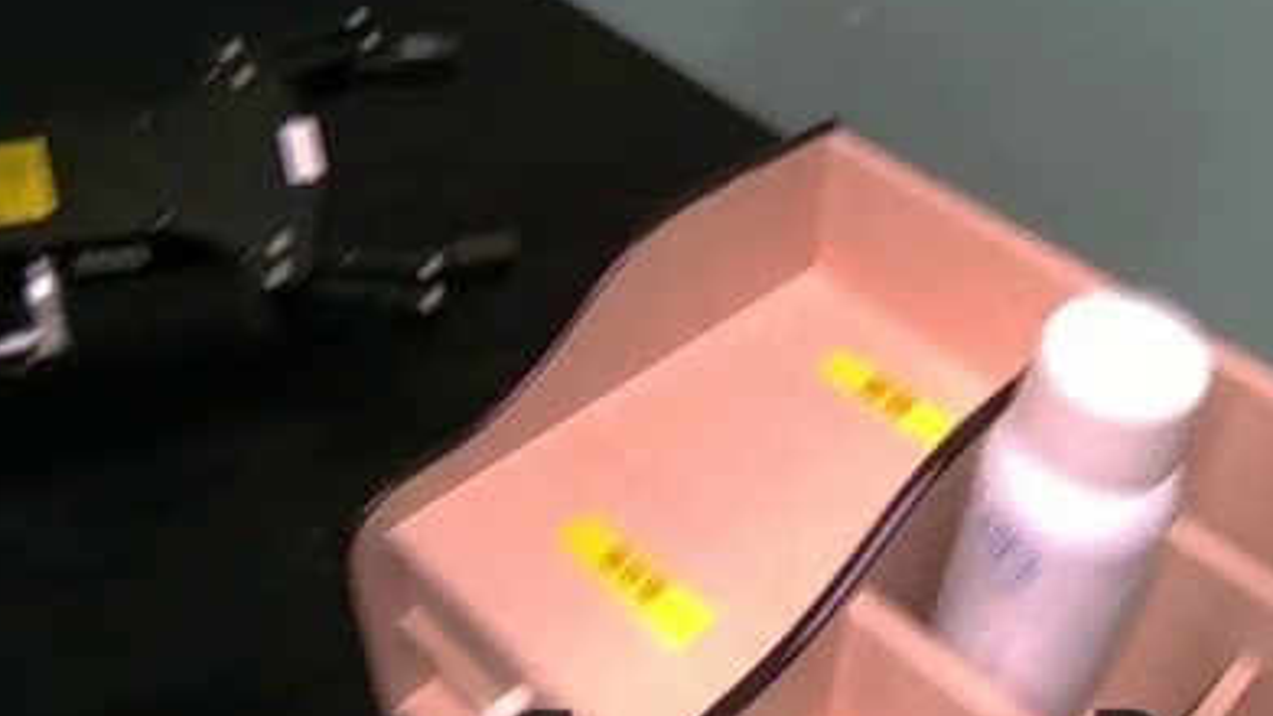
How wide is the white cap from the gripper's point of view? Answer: approx. 0.032 m
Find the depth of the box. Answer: approx. 0.344 m
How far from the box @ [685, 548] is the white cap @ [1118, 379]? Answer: approx. 0.138 m
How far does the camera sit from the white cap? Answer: approx. 0.252 m
